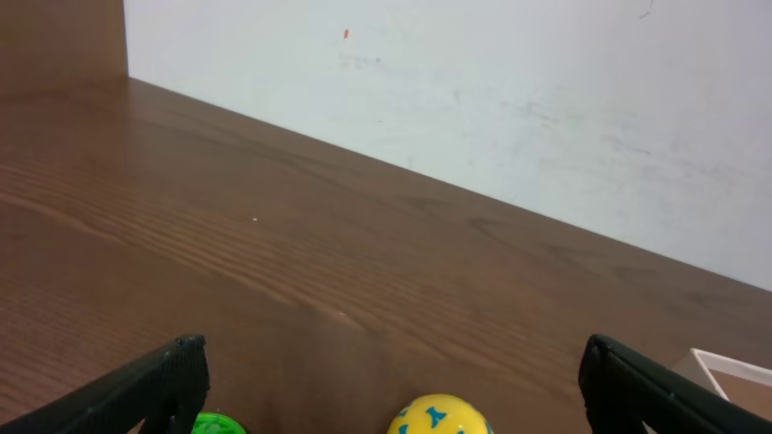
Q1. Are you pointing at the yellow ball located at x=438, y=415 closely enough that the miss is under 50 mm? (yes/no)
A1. No.

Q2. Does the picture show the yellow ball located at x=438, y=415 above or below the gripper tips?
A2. Below.

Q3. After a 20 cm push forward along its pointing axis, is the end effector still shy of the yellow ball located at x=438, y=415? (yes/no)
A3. No.

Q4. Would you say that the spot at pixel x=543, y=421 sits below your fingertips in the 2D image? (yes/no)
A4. Yes.

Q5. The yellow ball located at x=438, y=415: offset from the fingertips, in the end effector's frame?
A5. 26 mm to the right, then 111 mm down, then 67 mm forward.

